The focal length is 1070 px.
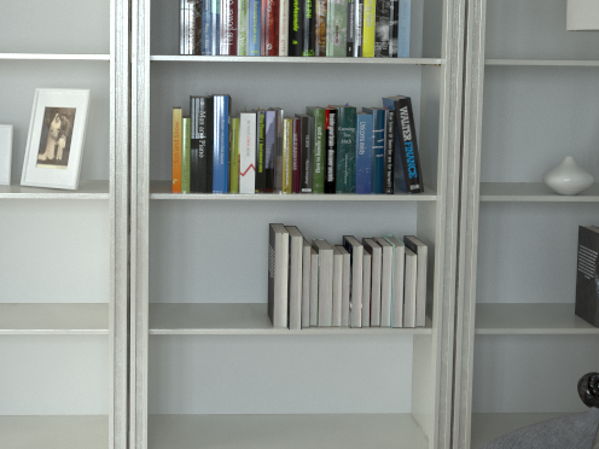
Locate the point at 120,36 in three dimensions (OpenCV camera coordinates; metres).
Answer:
(-0.51, -0.54, 3.01)

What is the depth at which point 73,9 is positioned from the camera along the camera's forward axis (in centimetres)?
334

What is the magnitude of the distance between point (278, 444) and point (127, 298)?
66cm

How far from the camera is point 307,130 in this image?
320 centimetres

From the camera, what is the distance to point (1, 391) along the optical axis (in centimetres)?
351

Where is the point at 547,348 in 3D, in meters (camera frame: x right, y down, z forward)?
(0.83, 0.41, 3.72)

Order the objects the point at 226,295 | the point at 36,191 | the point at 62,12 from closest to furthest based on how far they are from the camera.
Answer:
the point at 36,191
the point at 62,12
the point at 226,295

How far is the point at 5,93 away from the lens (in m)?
3.35

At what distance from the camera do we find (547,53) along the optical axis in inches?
140

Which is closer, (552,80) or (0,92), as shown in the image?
(0,92)

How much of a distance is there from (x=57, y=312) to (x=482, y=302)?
1.41 m

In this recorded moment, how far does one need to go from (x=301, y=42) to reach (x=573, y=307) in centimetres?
130

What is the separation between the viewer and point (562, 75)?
11.7 ft

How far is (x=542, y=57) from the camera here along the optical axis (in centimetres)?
356

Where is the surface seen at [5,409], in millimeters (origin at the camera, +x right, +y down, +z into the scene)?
(-971, 612, 3521)

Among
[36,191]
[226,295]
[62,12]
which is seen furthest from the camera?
[226,295]

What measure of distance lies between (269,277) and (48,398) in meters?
0.86

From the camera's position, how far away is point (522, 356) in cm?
371

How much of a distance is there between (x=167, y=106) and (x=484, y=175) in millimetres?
1073

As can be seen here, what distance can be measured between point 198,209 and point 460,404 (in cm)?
102

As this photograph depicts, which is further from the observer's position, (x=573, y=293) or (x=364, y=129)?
(x=573, y=293)

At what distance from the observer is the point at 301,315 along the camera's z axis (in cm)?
324
